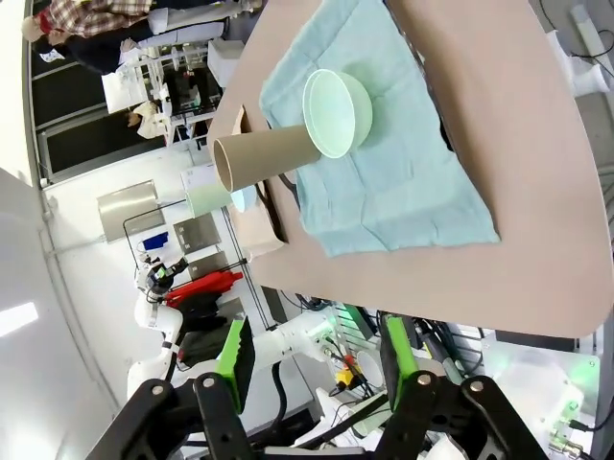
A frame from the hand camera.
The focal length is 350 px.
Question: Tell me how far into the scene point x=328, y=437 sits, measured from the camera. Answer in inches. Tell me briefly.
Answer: The distance from the camera to point x=328, y=437 is 28.6 inches.

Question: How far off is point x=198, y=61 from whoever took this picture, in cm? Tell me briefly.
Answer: Point x=198, y=61 sits 308.7 centimetres from the camera.

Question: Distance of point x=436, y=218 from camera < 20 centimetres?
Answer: no

